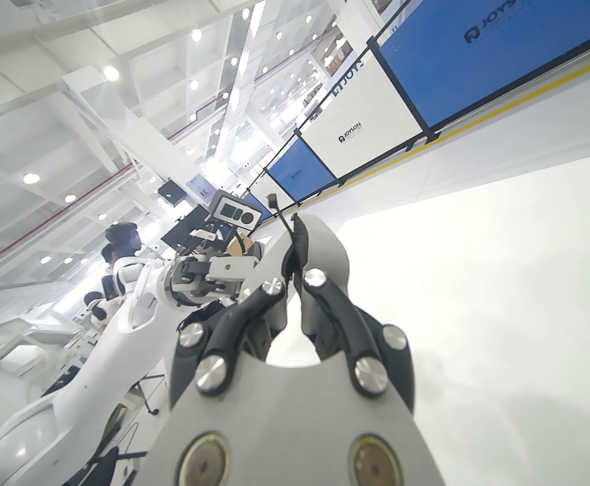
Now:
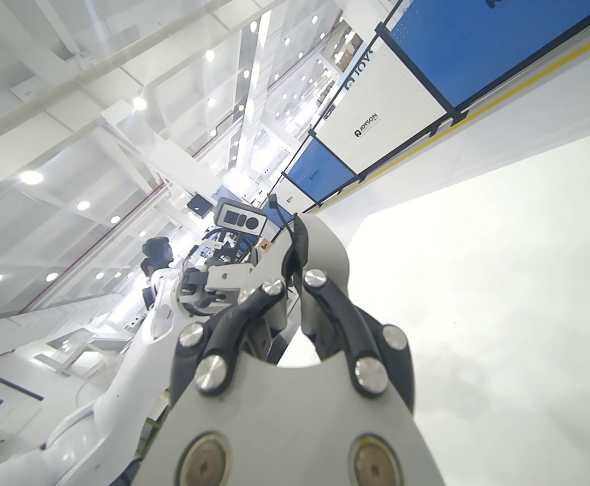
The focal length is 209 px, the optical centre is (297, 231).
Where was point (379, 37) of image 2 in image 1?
[369, 50]
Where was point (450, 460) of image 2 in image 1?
hidden
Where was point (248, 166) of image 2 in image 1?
[227, 157]
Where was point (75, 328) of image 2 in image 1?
[9, 318]
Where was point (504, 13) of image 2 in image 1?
[480, 48]
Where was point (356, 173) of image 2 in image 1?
[337, 177]
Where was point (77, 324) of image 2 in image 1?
[11, 314]
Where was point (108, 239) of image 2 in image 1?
[60, 219]
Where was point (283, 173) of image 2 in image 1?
[264, 168]
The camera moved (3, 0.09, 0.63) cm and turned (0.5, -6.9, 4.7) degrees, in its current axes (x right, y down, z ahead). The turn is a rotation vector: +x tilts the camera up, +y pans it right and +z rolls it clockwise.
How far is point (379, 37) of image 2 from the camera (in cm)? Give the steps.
In image 1: (369, 50)
Lens distortion: small
With the camera's turn undone = (369, 50) rotated by (-0.5, 6.9, -4.7) degrees = (382, 38)
Disparity in x = 382 − 379 = 3 px, too small to triangulate
Estimated depth ≈ 183.2 cm
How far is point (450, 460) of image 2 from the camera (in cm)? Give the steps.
In image 1: hidden, so can't triangulate
Estimated depth ≈ 19.6 cm
